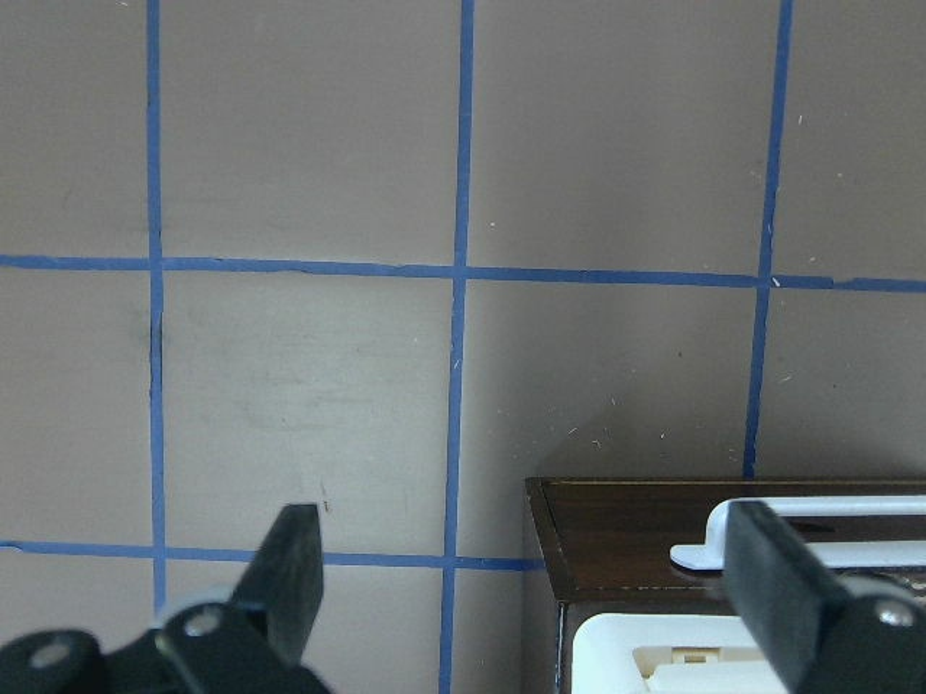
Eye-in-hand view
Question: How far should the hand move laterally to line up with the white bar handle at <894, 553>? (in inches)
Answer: right by 9

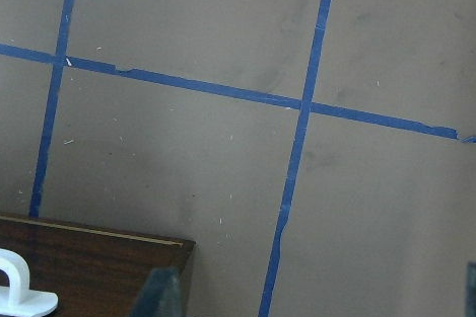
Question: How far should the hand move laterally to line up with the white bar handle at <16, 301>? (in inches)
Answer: left by 8

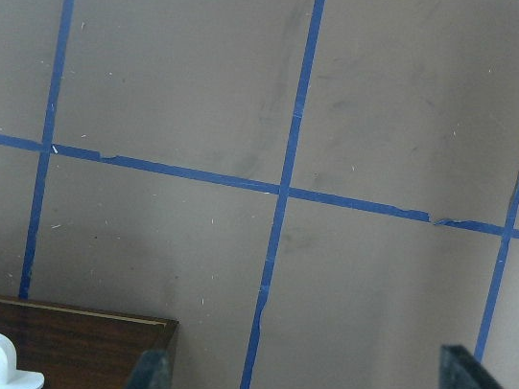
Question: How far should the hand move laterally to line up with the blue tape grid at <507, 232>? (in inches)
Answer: right by 9

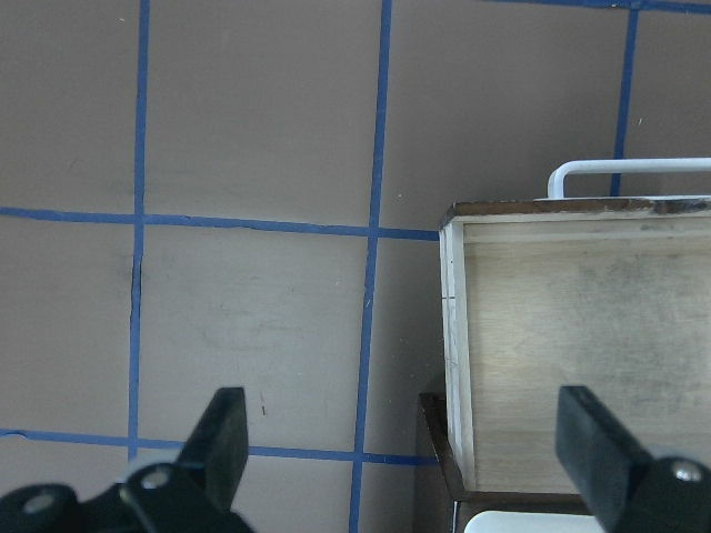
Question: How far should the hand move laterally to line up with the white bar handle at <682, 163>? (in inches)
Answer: right by 9

